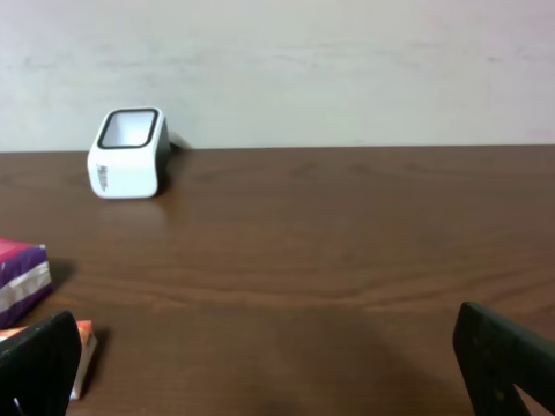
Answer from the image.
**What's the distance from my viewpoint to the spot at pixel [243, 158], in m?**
0.573

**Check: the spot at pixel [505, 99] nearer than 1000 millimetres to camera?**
Yes

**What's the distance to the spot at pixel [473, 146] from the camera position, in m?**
0.588

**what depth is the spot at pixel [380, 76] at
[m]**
0.541

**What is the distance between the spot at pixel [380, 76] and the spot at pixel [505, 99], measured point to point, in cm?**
18.4

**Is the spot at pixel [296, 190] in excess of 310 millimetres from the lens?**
Yes

